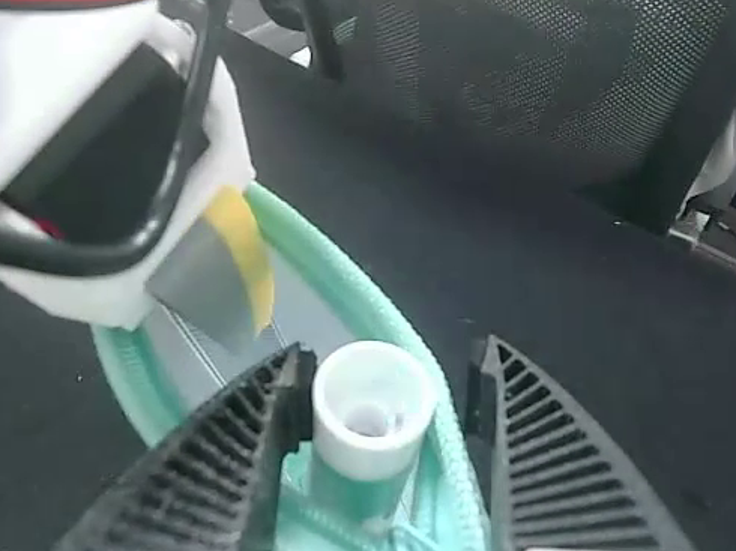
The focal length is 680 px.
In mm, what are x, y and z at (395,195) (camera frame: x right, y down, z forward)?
(18, -53, 452)

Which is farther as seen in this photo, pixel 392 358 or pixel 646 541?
pixel 392 358

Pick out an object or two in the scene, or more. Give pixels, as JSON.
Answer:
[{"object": "black mesh chair", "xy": [545, 56]}, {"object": "tube", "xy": [367, 407]}]

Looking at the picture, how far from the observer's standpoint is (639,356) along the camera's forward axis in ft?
1.23

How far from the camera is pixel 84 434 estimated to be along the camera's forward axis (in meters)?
0.32

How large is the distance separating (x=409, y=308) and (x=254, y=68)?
0.27 m

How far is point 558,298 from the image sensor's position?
0.40 m

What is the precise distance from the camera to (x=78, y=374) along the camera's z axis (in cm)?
34.5

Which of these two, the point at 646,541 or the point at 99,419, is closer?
the point at 646,541

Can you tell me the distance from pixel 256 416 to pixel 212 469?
1.4 centimetres

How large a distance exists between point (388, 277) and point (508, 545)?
0.32 meters

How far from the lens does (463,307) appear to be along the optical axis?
39.2 centimetres

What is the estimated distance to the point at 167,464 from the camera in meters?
0.10

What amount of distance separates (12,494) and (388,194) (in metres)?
0.27

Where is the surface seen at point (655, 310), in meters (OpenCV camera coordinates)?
(0.170, 0.020, 0.400)

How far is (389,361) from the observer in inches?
5.02

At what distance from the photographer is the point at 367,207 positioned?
0.44m
